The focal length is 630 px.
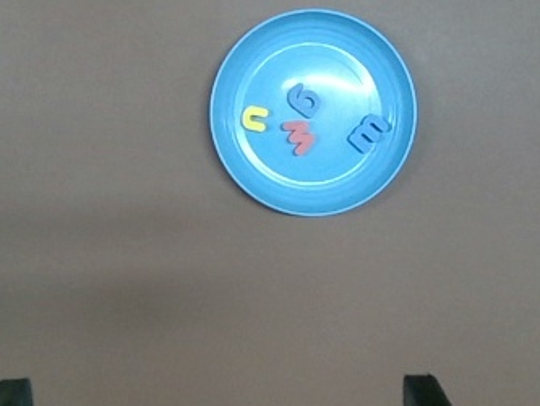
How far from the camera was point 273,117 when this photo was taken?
2.021 feet

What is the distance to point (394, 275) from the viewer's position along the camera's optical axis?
25.35 inches

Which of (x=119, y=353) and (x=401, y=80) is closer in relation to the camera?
(x=401, y=80)

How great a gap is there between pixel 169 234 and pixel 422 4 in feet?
1.115

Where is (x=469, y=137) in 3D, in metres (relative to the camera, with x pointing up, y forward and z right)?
(0.066, 0.626, 0.199)

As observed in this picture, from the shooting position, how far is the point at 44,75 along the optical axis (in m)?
0.610

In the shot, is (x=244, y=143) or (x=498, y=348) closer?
(x=244, y=143)

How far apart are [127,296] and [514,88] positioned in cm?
44.1

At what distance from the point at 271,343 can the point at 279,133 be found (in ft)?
0.700

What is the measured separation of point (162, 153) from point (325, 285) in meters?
0.210

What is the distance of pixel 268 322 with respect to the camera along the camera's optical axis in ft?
2.129

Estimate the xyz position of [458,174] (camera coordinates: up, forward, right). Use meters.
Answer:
(0.029, 0.631, 0.188)

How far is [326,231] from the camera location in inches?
25.07

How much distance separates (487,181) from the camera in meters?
0.632

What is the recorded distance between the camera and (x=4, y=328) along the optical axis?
0.645 metres

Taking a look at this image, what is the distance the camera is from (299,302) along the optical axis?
64.7 centimetres
